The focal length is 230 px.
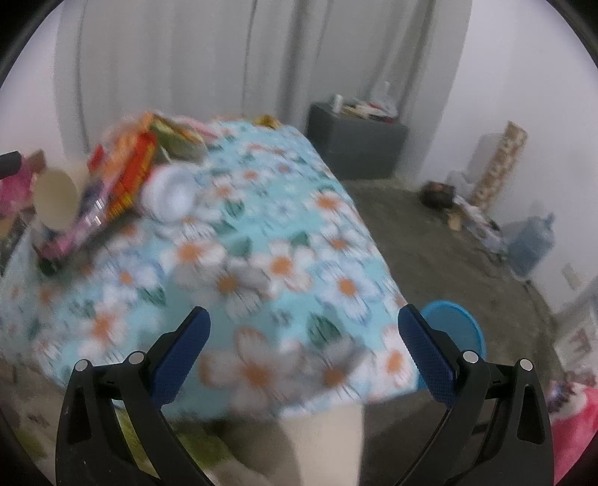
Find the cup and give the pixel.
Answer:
[56,198]

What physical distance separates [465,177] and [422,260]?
1.006 m

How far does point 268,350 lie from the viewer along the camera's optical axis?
147mm

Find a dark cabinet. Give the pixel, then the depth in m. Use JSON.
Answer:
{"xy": [355, 145], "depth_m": 1.145}

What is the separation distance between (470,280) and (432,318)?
21.21 inches

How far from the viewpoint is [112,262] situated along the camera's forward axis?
0.567ft

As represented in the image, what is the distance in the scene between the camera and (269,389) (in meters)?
0.129

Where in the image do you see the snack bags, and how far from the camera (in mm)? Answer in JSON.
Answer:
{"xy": [127, 175], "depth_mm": 168}

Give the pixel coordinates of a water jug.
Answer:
(531, 243)

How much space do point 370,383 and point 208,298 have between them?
0.146m

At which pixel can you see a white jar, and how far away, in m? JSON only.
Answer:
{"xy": [170, 192], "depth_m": 0.200}

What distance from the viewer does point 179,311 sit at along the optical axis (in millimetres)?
155

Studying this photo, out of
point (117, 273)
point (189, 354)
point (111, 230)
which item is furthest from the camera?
point (111, 230)

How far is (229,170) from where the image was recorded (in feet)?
1.042

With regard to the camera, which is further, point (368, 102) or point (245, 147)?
point (368, 102)

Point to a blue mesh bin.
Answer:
(456, 333)

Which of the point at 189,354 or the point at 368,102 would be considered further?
the point at 368,102

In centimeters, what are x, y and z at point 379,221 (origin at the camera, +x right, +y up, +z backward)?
(36.6, 12.4, -107.3)

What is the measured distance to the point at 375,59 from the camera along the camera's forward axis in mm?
1032

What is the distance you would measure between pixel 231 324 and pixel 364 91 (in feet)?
5.158

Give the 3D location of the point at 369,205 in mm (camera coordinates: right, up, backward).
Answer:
(338, 215, -1151)

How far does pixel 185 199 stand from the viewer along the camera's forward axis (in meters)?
0.222

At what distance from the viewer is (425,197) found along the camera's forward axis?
1.276 m
